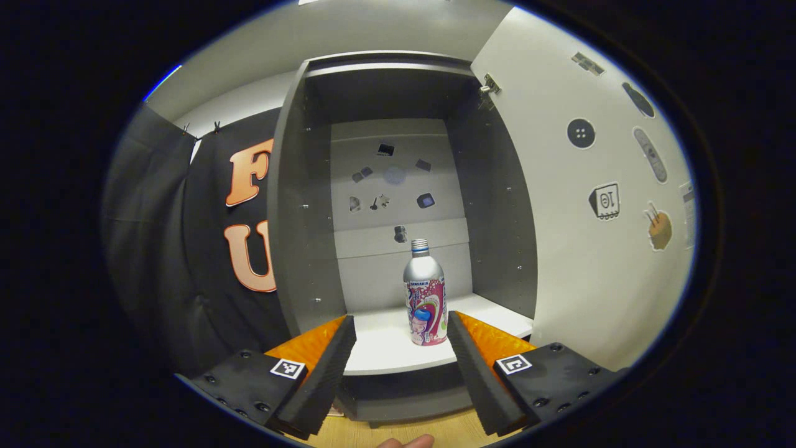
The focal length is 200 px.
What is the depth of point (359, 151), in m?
0.531
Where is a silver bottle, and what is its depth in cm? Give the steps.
Location: (426, 298)
Endpoints: (406, 294), (445, 289)
Apparent size = √((445 - 406)² + (294 - 289)²) = 39 px
Real size ≈ 5.8 cm
Depth = focal length × real size / apparent size = 200 × 5.8 / 39 = 29.7 cm
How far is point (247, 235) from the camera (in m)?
0.618
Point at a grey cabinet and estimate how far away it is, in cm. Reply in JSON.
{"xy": [299, 205], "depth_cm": 27.1}
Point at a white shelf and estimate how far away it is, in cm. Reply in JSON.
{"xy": [385, 348], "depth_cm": 28.6}
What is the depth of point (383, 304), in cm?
50.3
